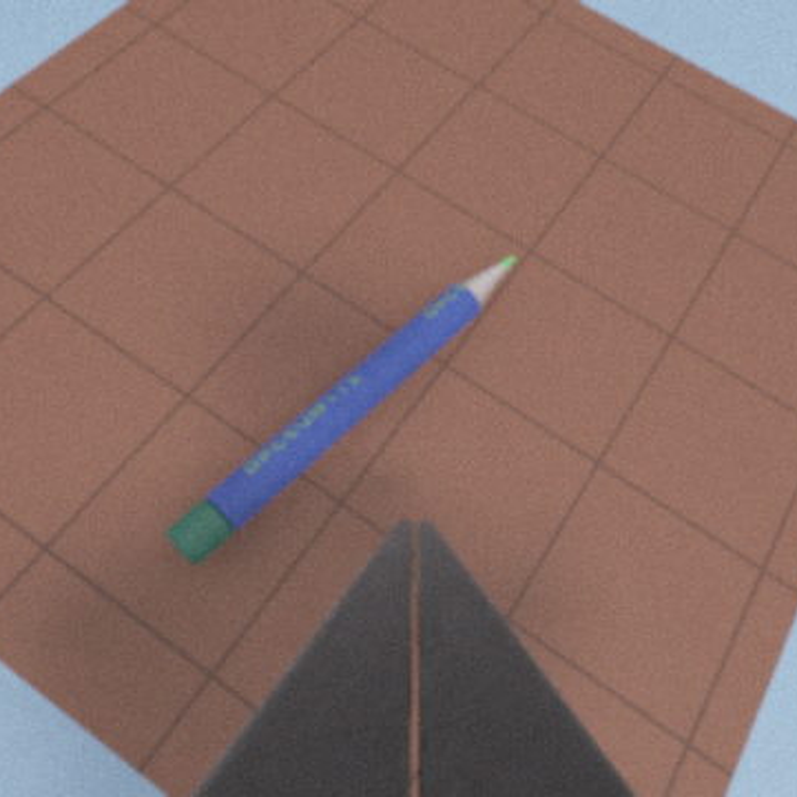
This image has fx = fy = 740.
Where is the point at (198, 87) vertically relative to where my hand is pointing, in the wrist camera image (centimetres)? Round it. 9 up
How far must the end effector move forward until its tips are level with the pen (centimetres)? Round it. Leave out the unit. 6
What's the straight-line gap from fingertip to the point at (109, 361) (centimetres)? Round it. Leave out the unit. 10
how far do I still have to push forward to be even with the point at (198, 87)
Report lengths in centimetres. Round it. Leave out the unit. 13
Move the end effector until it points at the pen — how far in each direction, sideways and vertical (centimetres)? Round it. 2 left / 1 up
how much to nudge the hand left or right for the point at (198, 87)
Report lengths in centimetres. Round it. 7 left
